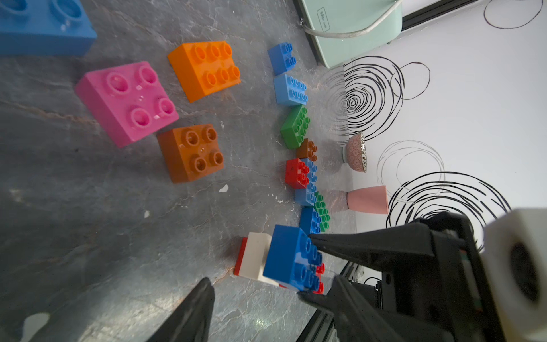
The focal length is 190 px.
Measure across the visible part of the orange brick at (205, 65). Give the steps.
Real span ~ 4.7 cm
Endpoints: (177, 77), (231, 55)
Apparent span = sqrt((231 - 177)**2 + (77 - 55)**2) = 58 px
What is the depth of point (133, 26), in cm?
11.8
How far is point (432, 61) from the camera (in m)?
0.64
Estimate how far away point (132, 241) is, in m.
0.11
